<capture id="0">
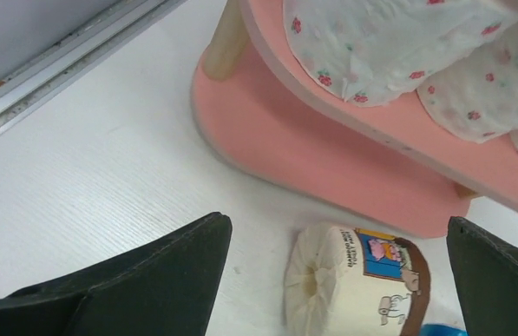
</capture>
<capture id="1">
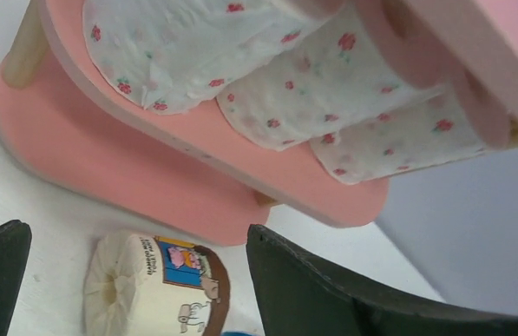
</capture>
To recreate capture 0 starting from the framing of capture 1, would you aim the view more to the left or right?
Left
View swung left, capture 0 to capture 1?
No
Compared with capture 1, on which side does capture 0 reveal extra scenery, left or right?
Left
